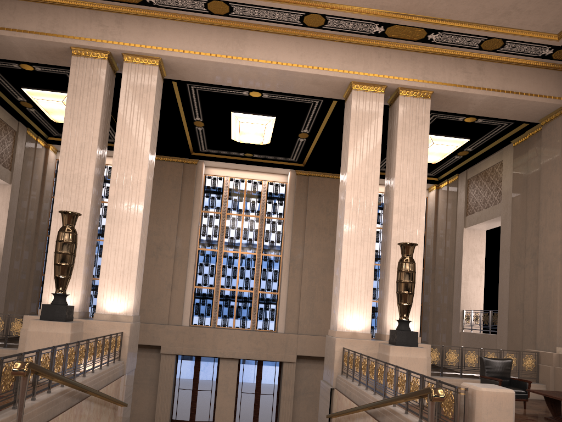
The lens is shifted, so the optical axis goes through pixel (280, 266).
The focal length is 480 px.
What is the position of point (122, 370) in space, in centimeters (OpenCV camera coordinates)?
(-291, 190, 890)

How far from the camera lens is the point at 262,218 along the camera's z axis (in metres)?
17.3

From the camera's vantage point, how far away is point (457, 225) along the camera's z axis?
15.8 metres

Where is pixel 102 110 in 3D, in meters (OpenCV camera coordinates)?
(-3.60, -3.15, 9.76)

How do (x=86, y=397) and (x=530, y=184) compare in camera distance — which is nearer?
(x=86, y=397)

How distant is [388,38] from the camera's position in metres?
10.1

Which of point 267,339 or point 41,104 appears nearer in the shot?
point 41,104

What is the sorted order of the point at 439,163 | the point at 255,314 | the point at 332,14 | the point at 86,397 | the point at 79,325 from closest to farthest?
the point at 86,397, the point at 79,325, the point at 332,14, the point at 439,163, the point at 255,314

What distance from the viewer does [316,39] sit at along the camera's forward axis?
1012 centimetres

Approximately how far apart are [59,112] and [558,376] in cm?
1369

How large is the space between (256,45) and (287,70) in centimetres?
82

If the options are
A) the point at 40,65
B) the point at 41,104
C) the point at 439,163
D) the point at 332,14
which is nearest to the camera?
the point at 332,14

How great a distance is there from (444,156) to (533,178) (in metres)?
3.03

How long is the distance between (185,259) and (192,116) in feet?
16.3

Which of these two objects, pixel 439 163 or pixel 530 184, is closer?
pixel 530 184

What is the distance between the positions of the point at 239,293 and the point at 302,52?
898 cm

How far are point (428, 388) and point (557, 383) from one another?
22.6 feet

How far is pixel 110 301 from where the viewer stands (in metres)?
9.40

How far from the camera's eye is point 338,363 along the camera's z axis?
31.0ft

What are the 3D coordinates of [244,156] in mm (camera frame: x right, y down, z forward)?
(-1234, -3705, 16352)

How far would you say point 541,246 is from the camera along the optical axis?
36.2ft

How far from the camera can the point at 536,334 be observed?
1095 cm

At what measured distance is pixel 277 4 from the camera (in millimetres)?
9265
